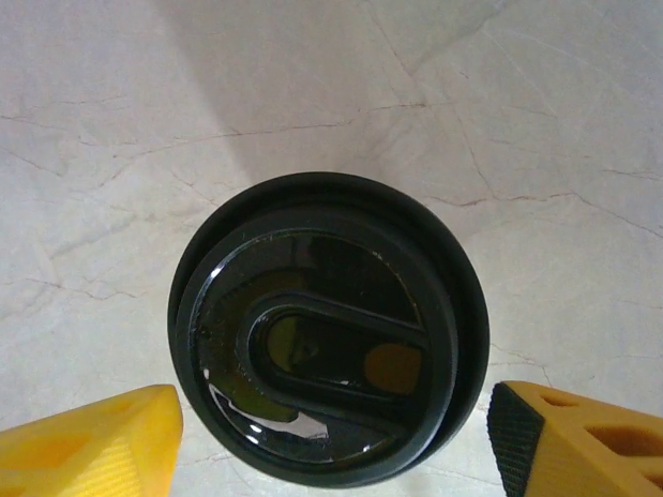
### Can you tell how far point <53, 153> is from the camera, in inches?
Around 9.7 in.

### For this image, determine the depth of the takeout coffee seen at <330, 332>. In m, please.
Around 0.103 m.

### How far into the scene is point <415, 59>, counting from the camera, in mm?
Around 204 mm.

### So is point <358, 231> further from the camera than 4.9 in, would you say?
No.

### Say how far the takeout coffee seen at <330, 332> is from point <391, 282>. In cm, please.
Around 2.0 cm.

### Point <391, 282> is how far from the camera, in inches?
Around 3.8 in.

